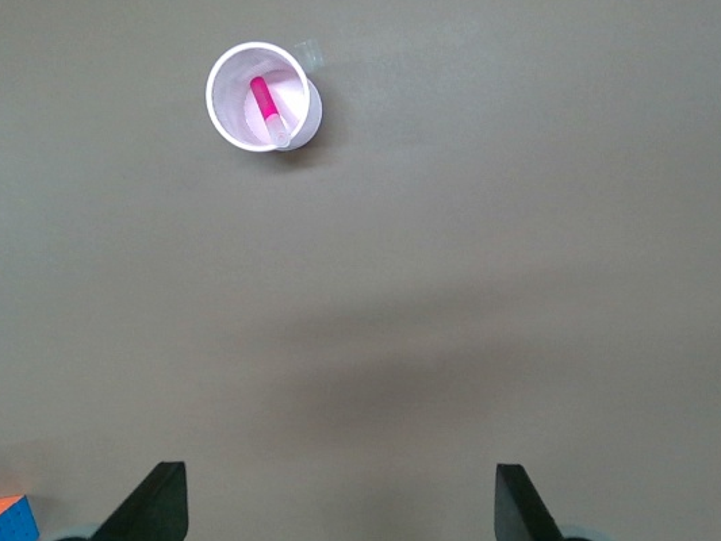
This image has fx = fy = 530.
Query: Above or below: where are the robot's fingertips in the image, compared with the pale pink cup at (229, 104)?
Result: Below.
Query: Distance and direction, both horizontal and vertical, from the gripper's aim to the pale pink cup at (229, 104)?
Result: 128 mm to the left / 195 mm up.
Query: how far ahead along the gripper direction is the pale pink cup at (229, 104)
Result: 344 mm.
